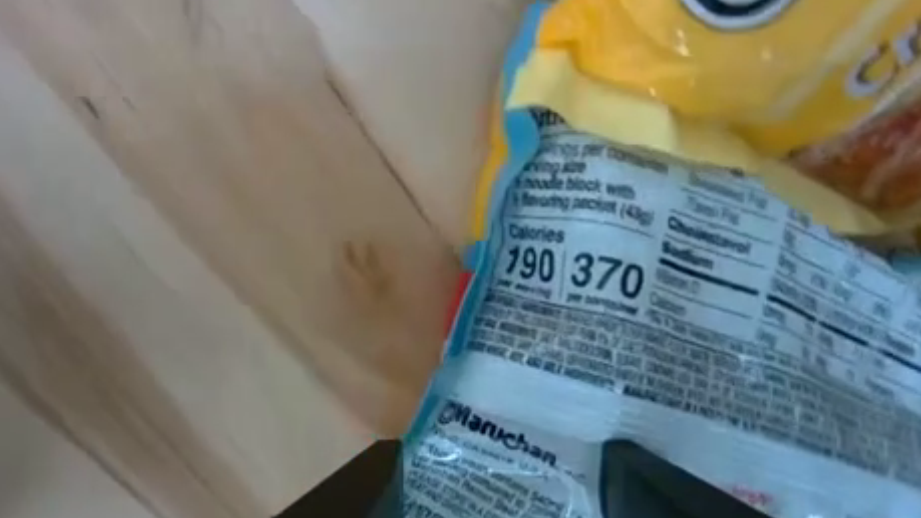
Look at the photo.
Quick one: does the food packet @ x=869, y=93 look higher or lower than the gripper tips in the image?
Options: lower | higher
higher
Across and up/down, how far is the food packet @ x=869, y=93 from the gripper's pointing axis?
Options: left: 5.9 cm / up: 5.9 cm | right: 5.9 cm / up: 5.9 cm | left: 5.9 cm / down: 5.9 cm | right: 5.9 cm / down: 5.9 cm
right: 5.9 cm / up: 5.9 cm
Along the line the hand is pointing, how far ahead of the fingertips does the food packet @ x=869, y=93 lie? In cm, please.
1.7 cm.
